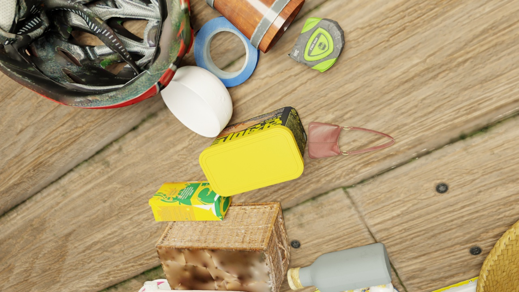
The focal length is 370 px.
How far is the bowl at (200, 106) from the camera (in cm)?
51.8
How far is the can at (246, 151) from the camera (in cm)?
52.0
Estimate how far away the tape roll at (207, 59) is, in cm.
51.4
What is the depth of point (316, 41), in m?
0.459
